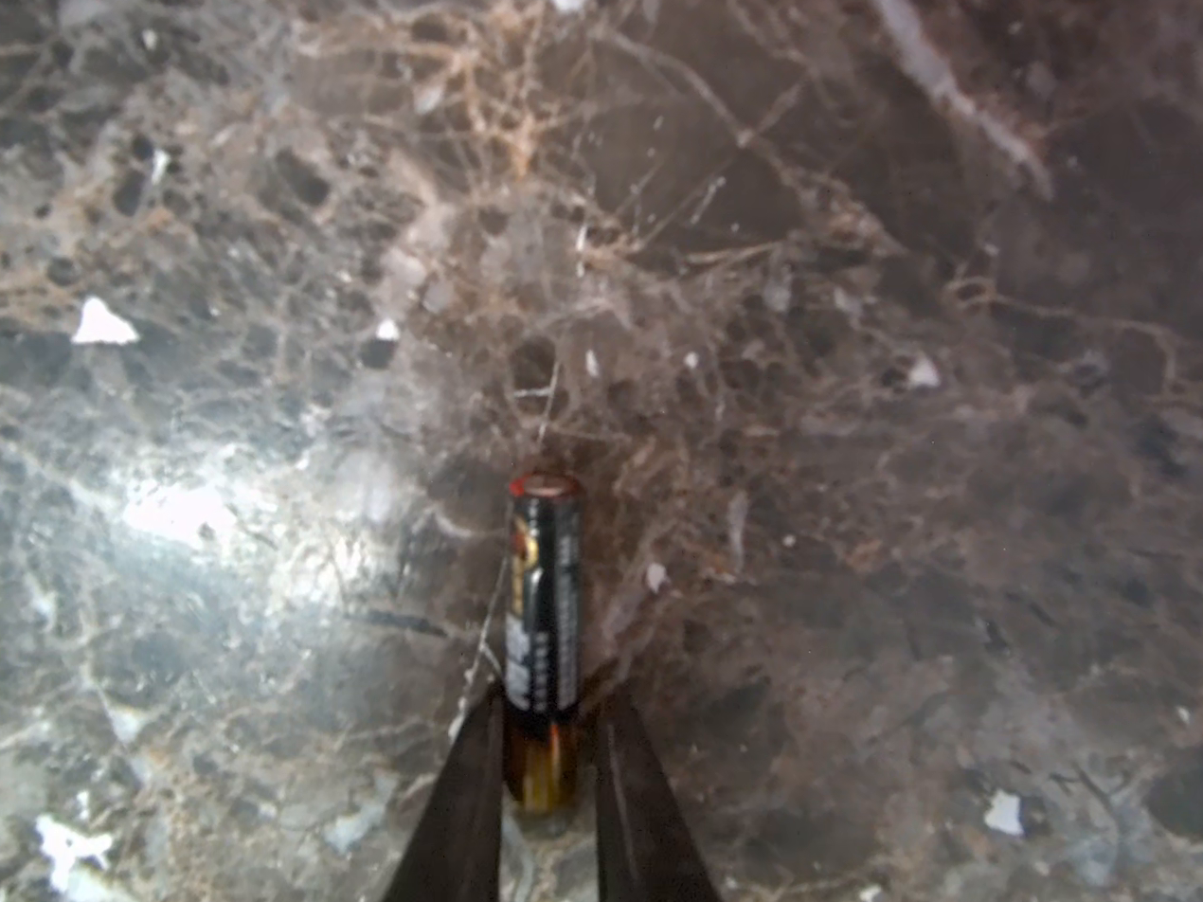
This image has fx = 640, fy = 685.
**Question:** Does a 2.4 cm opening suffice to grasp the battery across its width?
**Answer:** yes

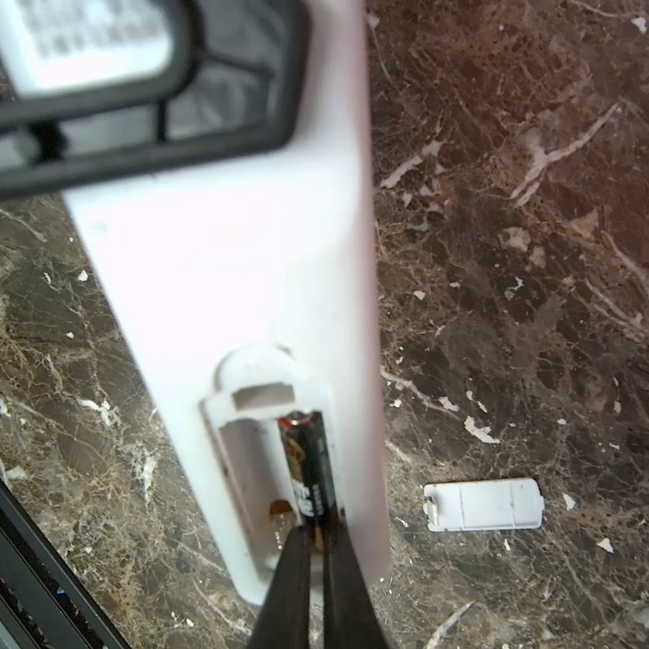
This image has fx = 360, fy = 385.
**Question:** Does a 1.3 cm opening suffice to grasp the short white rectangular plastic cover across its width?
**Answer:** no

